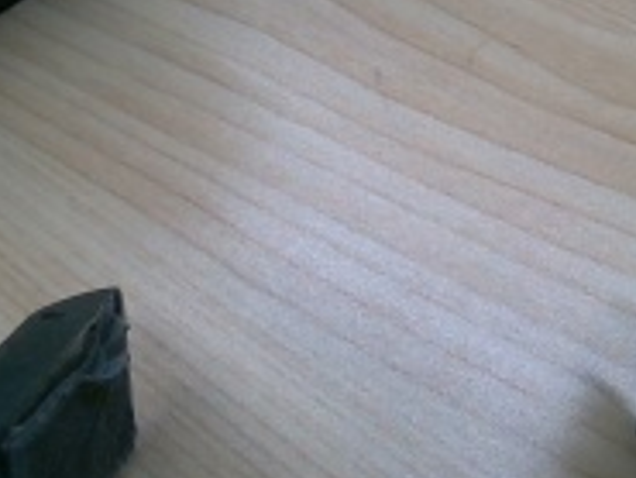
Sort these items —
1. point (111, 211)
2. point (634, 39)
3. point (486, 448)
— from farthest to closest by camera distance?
point (634, 39) > point (111, 211) > point (486, 448)

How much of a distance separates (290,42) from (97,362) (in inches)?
3.30

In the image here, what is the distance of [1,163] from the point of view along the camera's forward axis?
0.424ft

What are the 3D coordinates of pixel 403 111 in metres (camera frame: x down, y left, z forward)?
(-0.023, -0.015, 0.135)

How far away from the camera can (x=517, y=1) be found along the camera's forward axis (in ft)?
0.492

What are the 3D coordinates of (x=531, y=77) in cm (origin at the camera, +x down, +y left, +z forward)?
(-3.0, -3.9, 13.9)

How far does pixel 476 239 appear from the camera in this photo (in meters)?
0.120

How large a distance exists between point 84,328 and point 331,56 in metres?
0.082

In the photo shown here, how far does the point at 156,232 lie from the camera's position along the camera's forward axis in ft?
0.399

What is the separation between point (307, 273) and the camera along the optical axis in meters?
0.117

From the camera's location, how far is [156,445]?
0.102m

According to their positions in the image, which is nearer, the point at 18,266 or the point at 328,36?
the point at 18,266

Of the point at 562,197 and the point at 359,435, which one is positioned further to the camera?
the point at 562,197

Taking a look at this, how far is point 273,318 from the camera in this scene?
113 millimetres

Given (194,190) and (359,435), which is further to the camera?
(194,190)

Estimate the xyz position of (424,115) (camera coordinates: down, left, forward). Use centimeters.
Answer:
(-2.2, -1.9, 13.4)

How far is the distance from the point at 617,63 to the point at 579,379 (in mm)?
66

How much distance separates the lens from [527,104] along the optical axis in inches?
5.34

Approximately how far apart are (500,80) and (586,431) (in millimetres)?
67

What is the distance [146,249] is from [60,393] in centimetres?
5.3

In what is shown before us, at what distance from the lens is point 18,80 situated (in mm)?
140

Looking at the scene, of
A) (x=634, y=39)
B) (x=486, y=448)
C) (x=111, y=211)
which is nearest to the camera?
(x=486, y=448)

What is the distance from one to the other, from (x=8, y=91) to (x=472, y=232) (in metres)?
0.087
